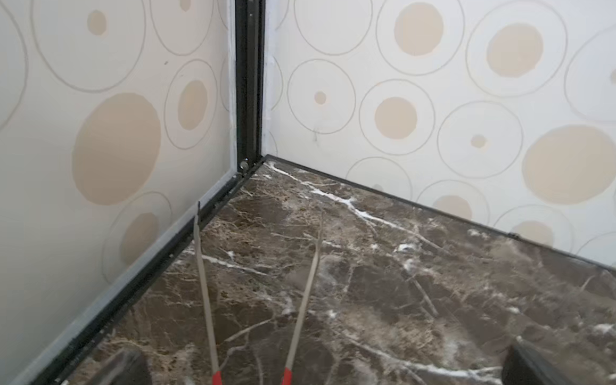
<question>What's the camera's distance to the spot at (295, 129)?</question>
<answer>Maybe 548 millimetres.</answer>
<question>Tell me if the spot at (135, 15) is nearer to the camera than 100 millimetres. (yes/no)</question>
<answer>No.</answer>
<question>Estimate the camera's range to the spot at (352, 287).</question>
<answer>Somewhere near 379 millimetres.</answer>
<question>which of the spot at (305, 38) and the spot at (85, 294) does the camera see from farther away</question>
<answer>The spot at (305, 38) is further.</answer>
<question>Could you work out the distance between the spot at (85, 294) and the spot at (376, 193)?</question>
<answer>The distance is about 356 millimetres.</answer>
